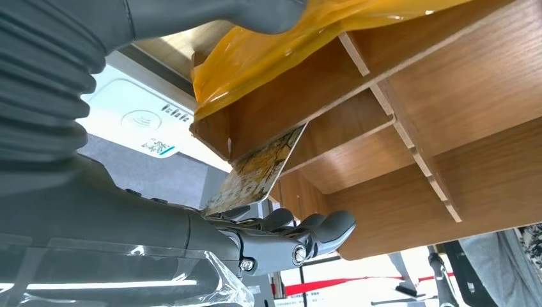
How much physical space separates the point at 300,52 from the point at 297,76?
0.114 ft

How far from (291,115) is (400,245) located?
0.141 metres

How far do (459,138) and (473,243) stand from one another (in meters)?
0.719

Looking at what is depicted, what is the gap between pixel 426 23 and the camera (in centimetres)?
11.8

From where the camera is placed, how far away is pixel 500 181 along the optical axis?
0.606 feet

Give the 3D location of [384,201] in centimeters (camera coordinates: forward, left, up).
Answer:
(23.2, -9.7, -3.8)

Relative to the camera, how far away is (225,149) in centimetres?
18.5

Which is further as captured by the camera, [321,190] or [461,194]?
[321,190]

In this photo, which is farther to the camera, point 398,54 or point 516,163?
point 516,163

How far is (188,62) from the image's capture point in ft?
0.684

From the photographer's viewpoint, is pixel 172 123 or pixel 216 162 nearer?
pixel 172 123

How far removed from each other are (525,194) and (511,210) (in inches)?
0.51

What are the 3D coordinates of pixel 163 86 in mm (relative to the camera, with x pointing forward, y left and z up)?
(198, 77, 51)

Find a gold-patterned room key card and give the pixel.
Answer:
(255,171)

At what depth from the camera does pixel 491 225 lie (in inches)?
7.09

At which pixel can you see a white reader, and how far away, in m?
[137,116], 0.213 m

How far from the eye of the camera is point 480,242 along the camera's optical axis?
0.729 metres

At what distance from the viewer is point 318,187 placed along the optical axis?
262 mm

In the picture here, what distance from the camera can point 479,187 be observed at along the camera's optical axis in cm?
19.1
